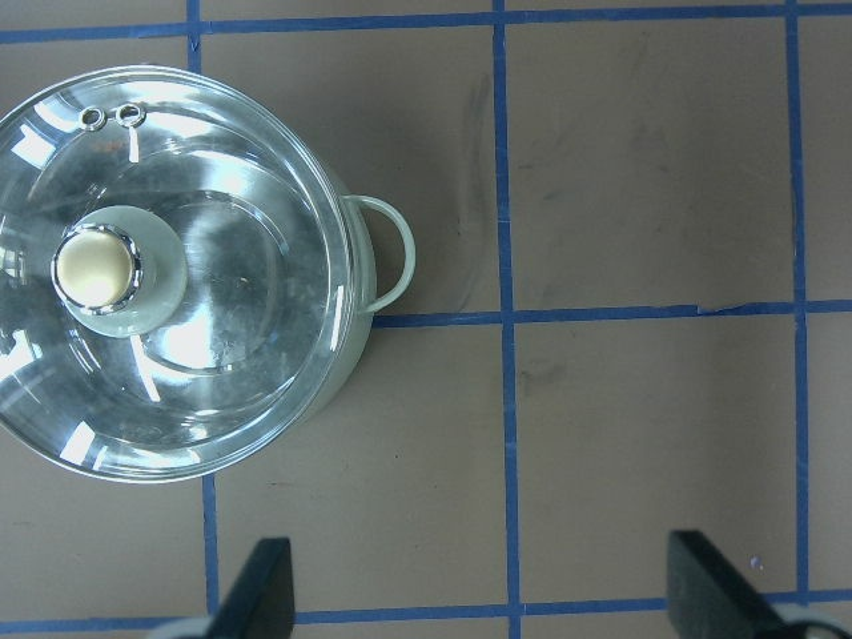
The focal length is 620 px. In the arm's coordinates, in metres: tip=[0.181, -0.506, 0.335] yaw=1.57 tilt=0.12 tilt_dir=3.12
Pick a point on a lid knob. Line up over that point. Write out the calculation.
Lid knob: at (96, 262)
Where the gripper would land: (445, 403)
Error right in the picture ≈ -0.172 m
Error up in the picture ≈ 0.093 m
Picture right, in the arm's axes = (cos(yaw), sin(yaw)) = (cos(1.57), sin(1.57)) = (0.001, 1.000)
Picture up, in the arm's axes = (-sin(yaw), cos(yaw)) = (-1.000, 0.001)
Move = error right · picture right + error up · picture up = -0.172 · (0.001, 1.000) + 0.093 · (-1.000, 0.001) = (-0.093, -0.172) m
Goal = tip + move = (0.181, -0.506) + (-0.093, -0.172) = (0.088, -0.678) m
Distance to move = √((-0.093)² + (-0.172)²) = 0.196 m
Lined up already (within 0.02 m)? 0.196 ≥ 0.02, so no
